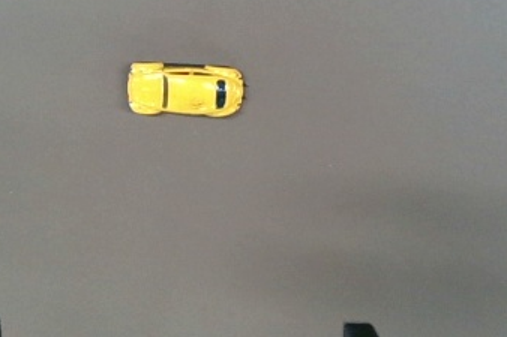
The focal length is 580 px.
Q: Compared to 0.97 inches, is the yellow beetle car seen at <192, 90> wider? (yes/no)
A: Yes
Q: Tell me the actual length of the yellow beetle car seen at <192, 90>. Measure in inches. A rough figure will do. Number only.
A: 4
